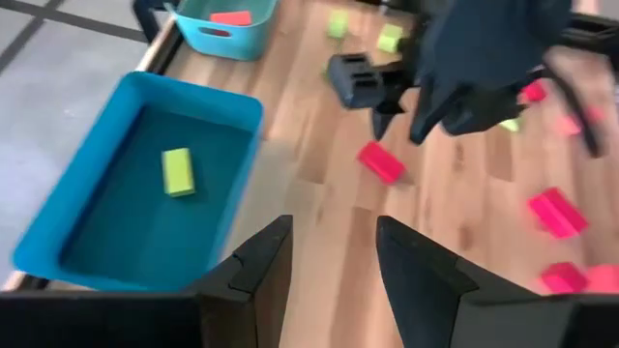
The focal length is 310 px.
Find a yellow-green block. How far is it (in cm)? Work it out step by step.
Position in the image: (177, 159)
Opposite edges: (164, 174), (191, 170)
Size in pixels = sqrt((191 - 164)**2 + (174 - 170)**2) = 27 px
Real size ~ 3.5 cm
Distance from the camera = focal length * real size / size in pixels = 310 * 3.5 / 27 = 40.2 cm
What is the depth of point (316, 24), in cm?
54.8
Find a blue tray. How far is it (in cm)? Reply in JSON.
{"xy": [117, 237], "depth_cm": 37.4}
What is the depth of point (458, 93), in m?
0.248
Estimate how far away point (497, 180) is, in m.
0.445
